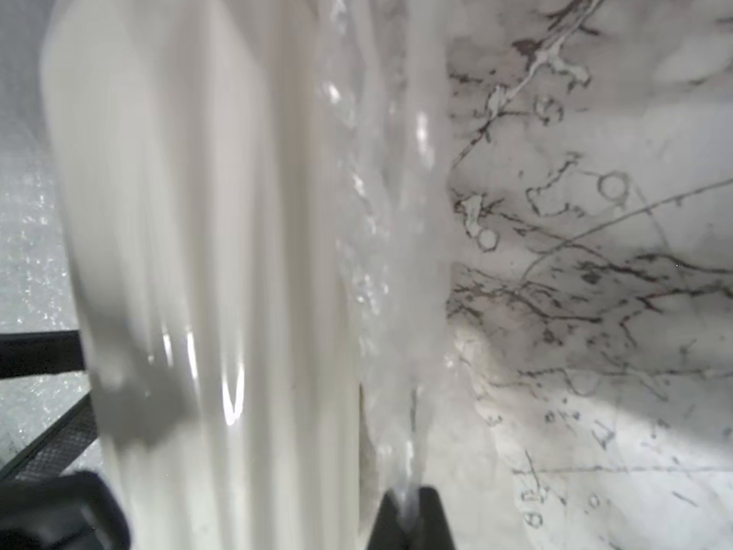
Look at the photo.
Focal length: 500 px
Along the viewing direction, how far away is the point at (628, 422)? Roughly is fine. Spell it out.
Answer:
one hundred three millimetres
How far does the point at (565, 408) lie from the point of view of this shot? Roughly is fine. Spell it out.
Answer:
one hundred eleven millimetres
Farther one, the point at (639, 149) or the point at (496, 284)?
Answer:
the point at (496, 284)
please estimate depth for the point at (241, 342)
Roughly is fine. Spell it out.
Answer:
ninety-three millimetres
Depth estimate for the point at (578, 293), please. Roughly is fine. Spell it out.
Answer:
one hundred one millimetres
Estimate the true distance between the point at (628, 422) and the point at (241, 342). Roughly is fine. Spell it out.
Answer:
eighty millimetres
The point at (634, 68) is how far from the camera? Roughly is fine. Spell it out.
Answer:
eighty-three millimetres
